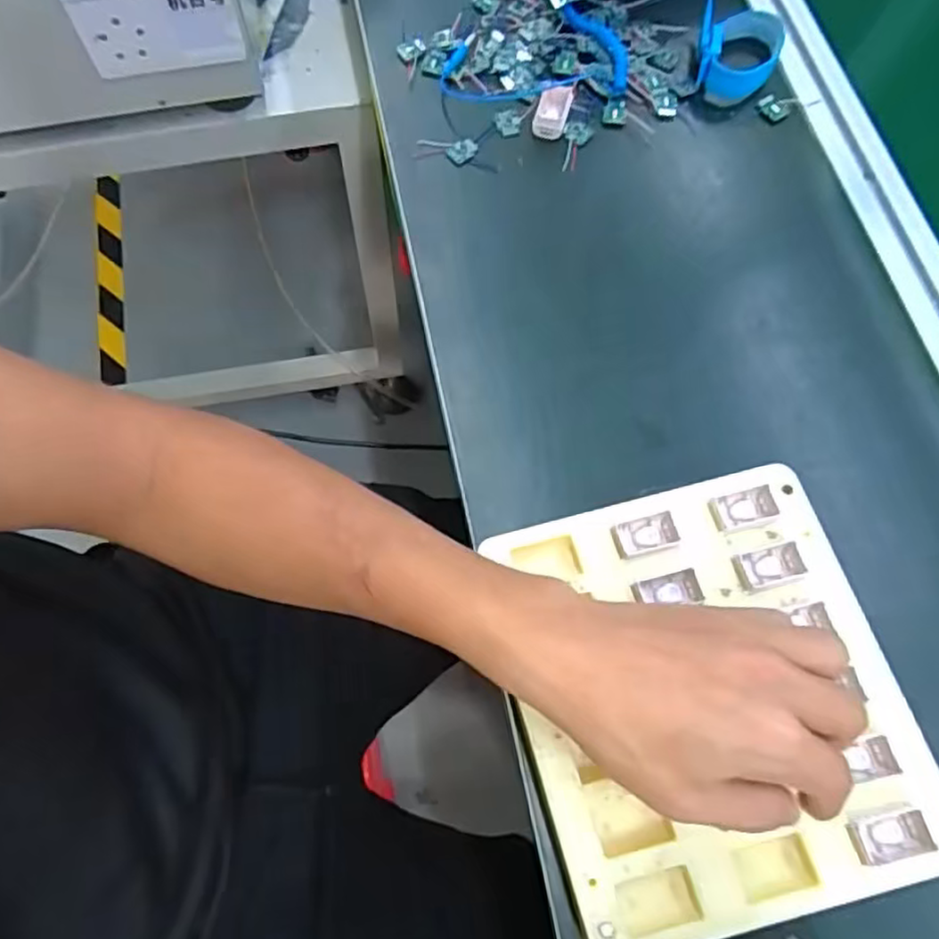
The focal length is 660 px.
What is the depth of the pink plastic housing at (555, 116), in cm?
47.2
